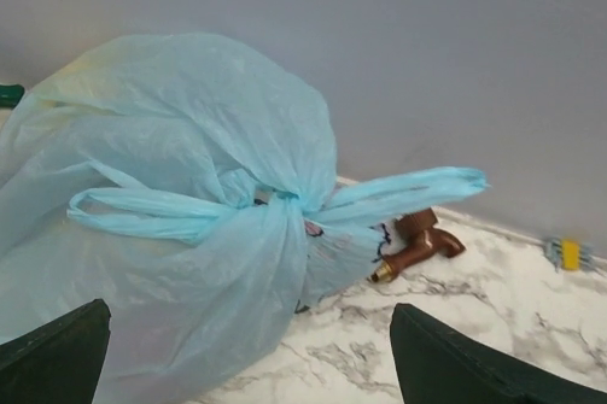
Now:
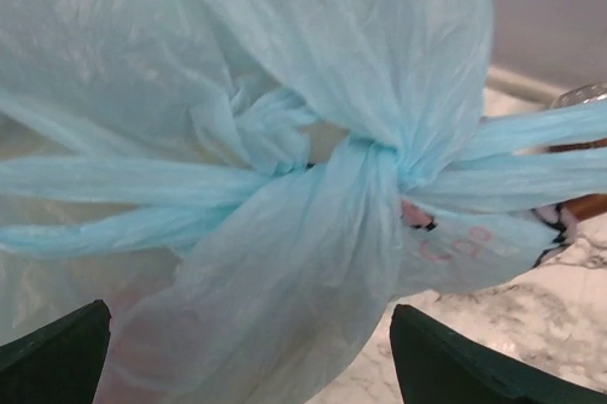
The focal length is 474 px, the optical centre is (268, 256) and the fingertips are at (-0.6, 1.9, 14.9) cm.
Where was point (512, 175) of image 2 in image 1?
[356, 206]
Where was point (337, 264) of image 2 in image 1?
[276, 251]
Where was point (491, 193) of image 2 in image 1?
[347, 216]
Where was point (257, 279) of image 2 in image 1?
[233, 257]
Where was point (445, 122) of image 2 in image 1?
[319, 181]
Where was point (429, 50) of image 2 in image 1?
[307, 149]
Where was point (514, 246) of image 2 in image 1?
[365, 240]
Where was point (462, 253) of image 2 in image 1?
[340, 248]
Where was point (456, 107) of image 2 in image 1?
[323, 175]
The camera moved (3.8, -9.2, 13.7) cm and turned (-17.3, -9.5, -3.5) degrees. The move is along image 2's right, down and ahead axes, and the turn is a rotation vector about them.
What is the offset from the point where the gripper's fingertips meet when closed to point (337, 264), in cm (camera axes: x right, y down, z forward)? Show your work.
In image 1: (276, 251)
Lens distortion: small
Without the rotation = (276, 251) rotated by (17.3, 9.5, 3.5) degrees = (364, 104)
Shift in y = 104 - 264 = -160 px
Pixels from centre = 104 - 256 = -152 px
Depth = (focal length × move down - pixels from centre × move ahead) / shift = (474 × (-9.2) - (-152) × 13.7) / (-160) = (-4360.8 - (-2082.4)) / (-160) = -2278.4 / (-160) = 14.2 cm
Right of the camera = (x - centre x) × depth / focal length = (337 - 268) × 14.2 / 474 = 2.1 cm
Down from the camera = (y - centre y) × depth / focal length = (264 - 256) × 14.2 / 474 = 0.2 cm
From the fingertips = (right, down, depth) - fingertips = (2.1, 0.2, 14.2) - (-0.6, 1.9, 14.9) = (2.7, -1.7, -0.7) cm
Would the fingertips close on that exact spot? maybe
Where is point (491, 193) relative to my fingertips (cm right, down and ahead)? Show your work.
In image 1: (347, 216)
Lens distortion: small
Without the rotation = (347, 216) rotated by (17.3, 9.5, 3.5) degrees = (448, 66)
Shift in y = 66 - 193 = -127 px
Pixels from centre = 66 - 256 = -190 px
Depth = (focal length × move down - pixels from centre × move ahead) / shift = (474 × (-9.2) - (-190) × 13.7) / (-127) = (-4360.8 - (-2603)) / (-127) = -1757.8 / (-127) = 13.8 cm
Right of the camera = (x - centre x) × depth / focal length = (491 - 268) × 13.8 / 474 = 6.5 cm
Down from the camera = (y - centre y) × depth / focal length = (193 - 256) × 13.8 / 474 = -1.8 cm
From the fingertips = (right, down, depth) - fingertips = (6.5, -1.8, 13.8) - (-0.6, 1.9, 14.9) = (7.1, -3.7, -1.1) cm
Would the fingertips close on that exact spot? no
